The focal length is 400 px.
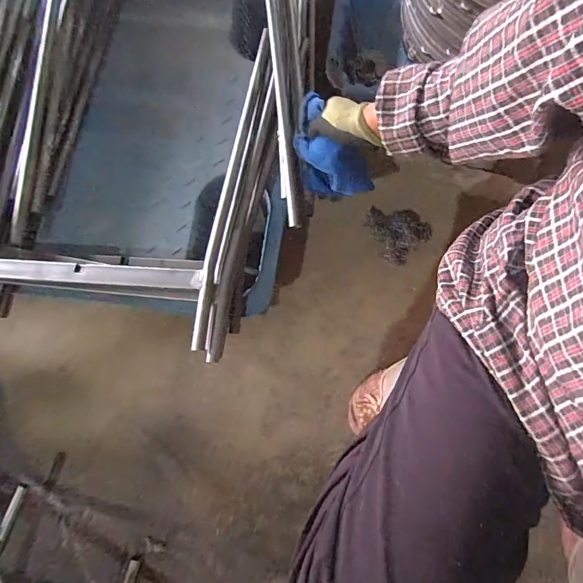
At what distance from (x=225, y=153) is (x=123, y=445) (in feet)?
1.928

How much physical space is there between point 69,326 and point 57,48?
54.2cm

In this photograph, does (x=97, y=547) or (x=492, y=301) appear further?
(x=97, y=547)

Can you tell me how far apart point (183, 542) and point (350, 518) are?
1.819 feet

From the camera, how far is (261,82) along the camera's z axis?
27.98 inches

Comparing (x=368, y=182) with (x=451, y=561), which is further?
(x=368, y=182)

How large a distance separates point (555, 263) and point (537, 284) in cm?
2.1

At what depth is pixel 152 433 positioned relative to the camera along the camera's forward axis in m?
0.832

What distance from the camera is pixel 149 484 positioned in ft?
2.708

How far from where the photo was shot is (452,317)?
378mm

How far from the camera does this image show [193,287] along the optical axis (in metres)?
0.620

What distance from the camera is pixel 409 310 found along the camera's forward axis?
0.800m

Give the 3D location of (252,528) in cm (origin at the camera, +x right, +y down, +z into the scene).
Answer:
(-6.5, 42.7, 79.7)

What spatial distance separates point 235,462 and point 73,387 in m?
0.347

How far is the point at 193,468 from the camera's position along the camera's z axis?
2.710 ft

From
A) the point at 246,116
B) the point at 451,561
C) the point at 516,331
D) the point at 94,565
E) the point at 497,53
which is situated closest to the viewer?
the point at 497,53

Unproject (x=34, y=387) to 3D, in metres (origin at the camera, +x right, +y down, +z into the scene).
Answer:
(-0.497, 0.178, 0.863)

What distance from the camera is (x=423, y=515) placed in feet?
1.210

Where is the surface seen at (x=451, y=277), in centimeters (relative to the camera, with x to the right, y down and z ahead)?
(17.3, -1.7, 41.2)

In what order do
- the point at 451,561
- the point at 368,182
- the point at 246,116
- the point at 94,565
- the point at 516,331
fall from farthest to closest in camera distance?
the point at 94,565 > the point at 246,116 > the point at 368,182 > the point at 451,561 > the point at 516,331

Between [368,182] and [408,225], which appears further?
[408,225]

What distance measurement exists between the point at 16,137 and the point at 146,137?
22.9 cm

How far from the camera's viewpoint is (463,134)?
0.345 metres
